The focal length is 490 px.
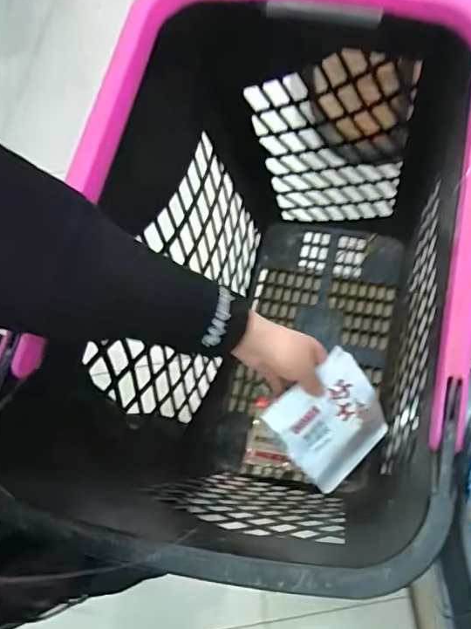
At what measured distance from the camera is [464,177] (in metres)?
0.405

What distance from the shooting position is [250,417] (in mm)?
842

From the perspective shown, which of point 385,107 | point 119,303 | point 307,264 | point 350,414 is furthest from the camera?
point 307,264

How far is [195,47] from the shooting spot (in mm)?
623

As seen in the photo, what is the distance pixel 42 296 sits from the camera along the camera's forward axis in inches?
14.96

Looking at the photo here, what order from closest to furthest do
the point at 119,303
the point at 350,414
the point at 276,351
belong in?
1. the point at 119,303
2. the point at 276,351
3. the point at 350,414

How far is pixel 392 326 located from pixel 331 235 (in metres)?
0.212

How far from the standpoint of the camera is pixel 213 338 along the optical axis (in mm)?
439

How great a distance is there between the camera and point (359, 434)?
1.873 feet

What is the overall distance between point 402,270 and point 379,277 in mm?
47

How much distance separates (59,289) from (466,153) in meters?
0.347

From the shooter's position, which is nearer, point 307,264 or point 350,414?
point 350,414

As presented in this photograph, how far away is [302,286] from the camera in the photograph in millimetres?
900

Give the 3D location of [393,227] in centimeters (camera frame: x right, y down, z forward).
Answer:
(29.4, -15.5, 83.0)

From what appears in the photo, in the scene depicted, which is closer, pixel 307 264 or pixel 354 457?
pixel 354 457

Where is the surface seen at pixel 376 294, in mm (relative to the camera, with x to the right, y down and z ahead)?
(271, -37, 857)

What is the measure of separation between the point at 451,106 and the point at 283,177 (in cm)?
30.8

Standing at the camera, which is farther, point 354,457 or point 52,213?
point 354,457

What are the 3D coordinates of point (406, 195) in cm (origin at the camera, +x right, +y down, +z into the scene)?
(28.5, -18.9, 74.3)

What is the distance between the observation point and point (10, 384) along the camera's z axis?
448mm

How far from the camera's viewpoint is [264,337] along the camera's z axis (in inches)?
18.09

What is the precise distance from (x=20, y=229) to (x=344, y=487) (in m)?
0.604

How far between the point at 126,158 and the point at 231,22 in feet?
0.642
